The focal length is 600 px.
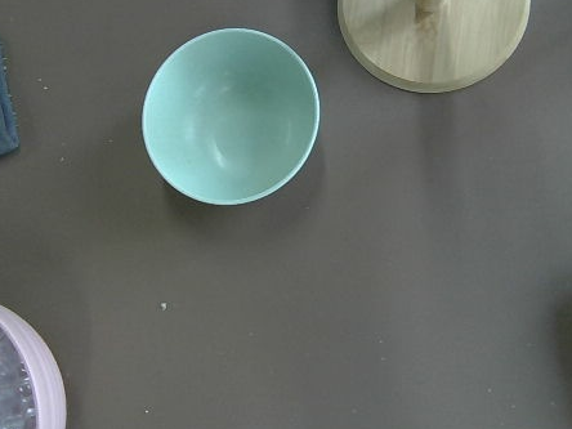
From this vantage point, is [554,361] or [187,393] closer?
[554,361]

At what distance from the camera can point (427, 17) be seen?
462mm

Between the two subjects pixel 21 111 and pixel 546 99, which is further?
pixel 21 111

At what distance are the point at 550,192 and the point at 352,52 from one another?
0.188 meters

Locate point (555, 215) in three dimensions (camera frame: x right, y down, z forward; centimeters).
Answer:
(20.0, 0.1, 44.1)

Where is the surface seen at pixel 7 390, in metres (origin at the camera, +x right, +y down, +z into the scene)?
(-0.199, 0.125, 0.434)

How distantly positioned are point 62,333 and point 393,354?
0.881 feet

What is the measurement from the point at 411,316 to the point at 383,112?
0.160 meters

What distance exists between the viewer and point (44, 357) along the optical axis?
0.425 meters

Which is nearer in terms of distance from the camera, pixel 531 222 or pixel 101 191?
pixel 531 222

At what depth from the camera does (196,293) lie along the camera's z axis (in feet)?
1.584

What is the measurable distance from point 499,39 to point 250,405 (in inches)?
13.40

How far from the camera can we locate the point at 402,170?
465 mm

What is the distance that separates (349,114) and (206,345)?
217 mm

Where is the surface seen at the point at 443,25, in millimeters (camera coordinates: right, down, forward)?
(124, -149, 459)

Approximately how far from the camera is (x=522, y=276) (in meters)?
0.441

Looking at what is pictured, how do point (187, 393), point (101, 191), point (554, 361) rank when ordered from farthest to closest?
point (101, 191) > point (187, 393) > point (554, 361)

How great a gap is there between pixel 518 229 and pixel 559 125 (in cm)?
8.6

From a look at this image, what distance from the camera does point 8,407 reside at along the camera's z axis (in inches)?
17.10

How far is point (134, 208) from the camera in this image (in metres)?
0.500

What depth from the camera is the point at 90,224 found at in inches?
19.89

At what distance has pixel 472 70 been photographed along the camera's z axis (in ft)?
1.488

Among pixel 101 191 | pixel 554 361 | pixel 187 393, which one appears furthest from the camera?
pixel 101 191
